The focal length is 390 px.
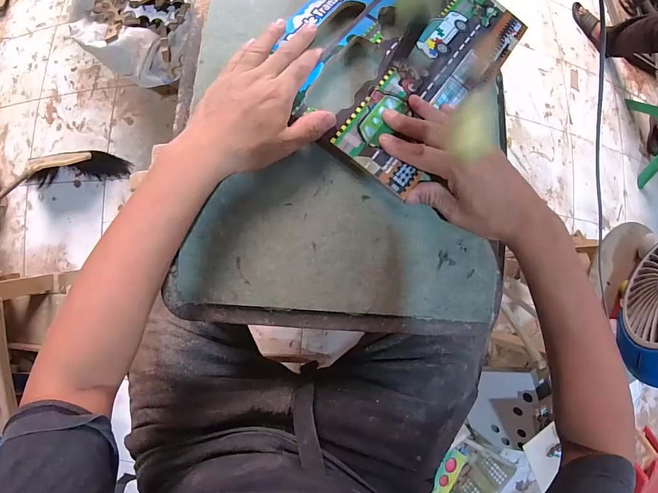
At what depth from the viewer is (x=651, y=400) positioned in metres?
1.201

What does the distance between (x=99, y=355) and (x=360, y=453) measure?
32.2cm

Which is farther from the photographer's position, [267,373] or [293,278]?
[267,373]

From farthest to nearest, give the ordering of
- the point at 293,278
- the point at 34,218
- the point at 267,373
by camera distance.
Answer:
the point at 34,218 → the point at 267,373 → the point at 293,278

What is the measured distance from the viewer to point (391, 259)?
39.2cm

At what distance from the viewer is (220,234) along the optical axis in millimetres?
372

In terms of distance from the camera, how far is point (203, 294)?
370 millimetres

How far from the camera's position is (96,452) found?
22.2cm

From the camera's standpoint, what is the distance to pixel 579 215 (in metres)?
1.167

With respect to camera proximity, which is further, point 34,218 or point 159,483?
point 34,218

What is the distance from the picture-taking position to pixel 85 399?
9.54 inches

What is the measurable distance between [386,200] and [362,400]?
23.8cm

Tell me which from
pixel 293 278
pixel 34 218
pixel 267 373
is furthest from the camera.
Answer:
pixel 34 218

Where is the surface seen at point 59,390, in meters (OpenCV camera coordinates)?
(-0.208, 0.107, 0.236)

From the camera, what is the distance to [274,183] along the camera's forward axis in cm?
38.1

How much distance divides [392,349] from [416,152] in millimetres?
253

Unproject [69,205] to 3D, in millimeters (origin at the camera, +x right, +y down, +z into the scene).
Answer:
(-761, -146, 979)

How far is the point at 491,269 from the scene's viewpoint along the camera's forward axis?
0.406 m

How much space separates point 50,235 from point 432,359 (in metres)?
1.106

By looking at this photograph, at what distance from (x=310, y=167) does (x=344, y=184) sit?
0.037 meters

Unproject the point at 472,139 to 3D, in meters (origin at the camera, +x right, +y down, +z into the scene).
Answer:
(0.133, -0.100, 0.336)

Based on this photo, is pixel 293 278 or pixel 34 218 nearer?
pixel 293 278

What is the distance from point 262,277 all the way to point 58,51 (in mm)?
1239
